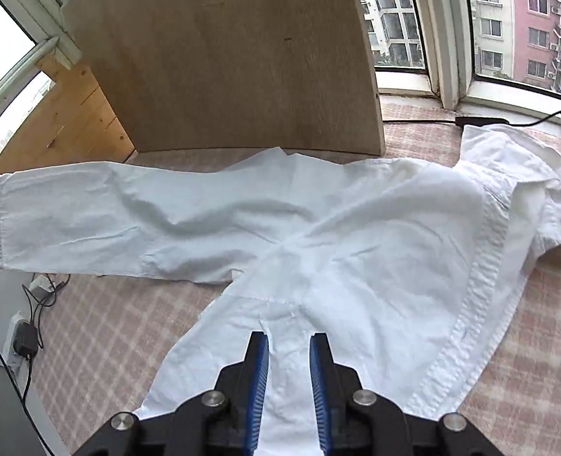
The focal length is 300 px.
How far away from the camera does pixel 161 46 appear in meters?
0.365

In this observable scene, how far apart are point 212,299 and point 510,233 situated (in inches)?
11.98

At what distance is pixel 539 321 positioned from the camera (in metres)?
0.175

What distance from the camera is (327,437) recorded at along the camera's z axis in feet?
0.206

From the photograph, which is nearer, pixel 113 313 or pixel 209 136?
pixel 113 313

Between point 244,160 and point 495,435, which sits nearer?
point 495,435

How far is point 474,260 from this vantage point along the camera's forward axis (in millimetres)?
207

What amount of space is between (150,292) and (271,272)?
0.188 m

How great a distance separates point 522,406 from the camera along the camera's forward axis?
0.474ft

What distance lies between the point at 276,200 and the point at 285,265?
0.085 meters

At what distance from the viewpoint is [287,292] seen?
0.877 ft

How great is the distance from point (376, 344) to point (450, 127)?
0.287 m

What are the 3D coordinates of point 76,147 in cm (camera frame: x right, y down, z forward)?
(-46.5, -19.9, 55.5)

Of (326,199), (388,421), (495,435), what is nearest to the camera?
(388,421)

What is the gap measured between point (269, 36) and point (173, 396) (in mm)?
393

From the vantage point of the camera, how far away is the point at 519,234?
7.58 inches

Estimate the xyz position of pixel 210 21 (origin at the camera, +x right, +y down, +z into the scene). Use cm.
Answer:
(-8.7, -25.9, 30.2)

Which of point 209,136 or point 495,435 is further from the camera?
point 209,136

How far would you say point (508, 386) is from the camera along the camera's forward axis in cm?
16.0

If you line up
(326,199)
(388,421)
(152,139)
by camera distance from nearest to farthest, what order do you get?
(388,421) < (326,199) < (152,139)

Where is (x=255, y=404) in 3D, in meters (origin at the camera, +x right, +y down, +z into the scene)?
(-0.007, 0.050, 0.074)

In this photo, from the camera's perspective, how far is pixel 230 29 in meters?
0.302

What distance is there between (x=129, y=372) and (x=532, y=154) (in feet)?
1.735
